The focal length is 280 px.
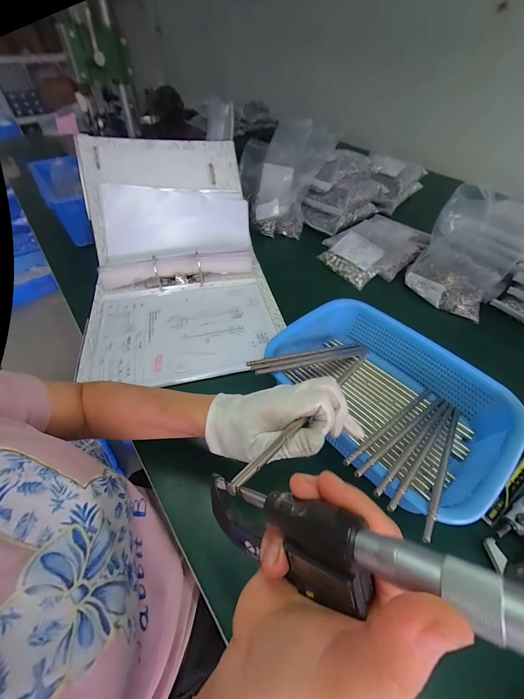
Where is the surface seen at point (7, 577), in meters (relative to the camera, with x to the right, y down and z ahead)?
(-0.148, 0.133, 0.163)

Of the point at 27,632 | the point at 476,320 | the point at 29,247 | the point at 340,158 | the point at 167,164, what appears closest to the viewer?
the point at 27,632

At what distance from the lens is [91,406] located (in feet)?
0.994

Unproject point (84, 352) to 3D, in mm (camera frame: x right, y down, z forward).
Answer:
(-283, 5, 444)

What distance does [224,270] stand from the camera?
58.4 cm

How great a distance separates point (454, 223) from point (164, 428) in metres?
0.565

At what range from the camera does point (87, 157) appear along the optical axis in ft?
1.820

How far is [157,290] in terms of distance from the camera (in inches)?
21.24

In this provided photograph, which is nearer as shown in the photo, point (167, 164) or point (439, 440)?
point (439, 440)

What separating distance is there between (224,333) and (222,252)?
191 millimetres

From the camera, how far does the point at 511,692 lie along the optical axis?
231 mm

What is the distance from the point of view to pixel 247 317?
0.517 metres

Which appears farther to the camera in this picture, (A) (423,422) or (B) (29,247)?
(B) (29,247)

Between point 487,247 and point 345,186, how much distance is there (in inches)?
13.26

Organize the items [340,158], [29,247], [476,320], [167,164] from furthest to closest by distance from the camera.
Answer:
[29,247], [340,158], [167,164], [476,320]

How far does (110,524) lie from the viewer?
22.9 cm

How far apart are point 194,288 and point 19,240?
133.4 cm

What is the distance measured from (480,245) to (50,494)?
0.682m

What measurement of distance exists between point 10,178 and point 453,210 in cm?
114.0

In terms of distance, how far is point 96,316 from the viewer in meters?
0.490

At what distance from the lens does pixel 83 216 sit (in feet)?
1.905

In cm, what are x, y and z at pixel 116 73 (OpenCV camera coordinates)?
(-40.9, -77.5, 78.3)
